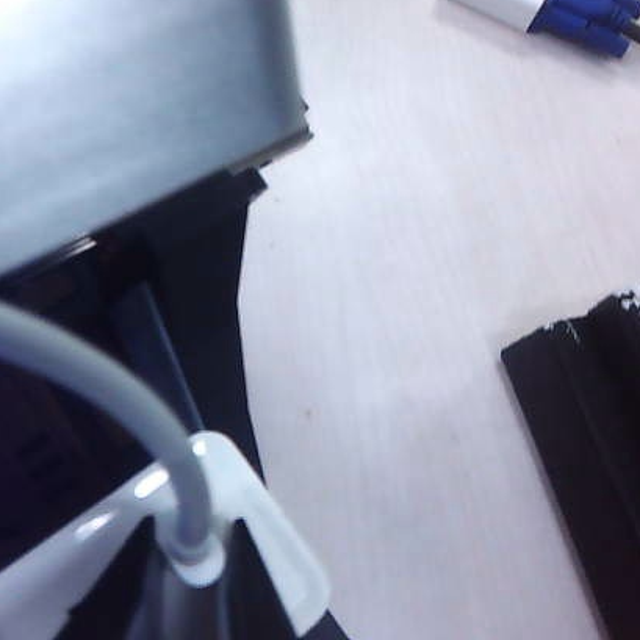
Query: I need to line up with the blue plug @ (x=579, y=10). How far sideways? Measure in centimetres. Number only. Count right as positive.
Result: +11.9
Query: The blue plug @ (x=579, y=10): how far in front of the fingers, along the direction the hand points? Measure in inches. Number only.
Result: 8.0
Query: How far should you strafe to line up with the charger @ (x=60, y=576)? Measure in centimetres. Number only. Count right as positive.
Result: -1.7
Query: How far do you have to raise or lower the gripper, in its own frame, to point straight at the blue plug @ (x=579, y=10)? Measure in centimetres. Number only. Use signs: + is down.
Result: -2.5
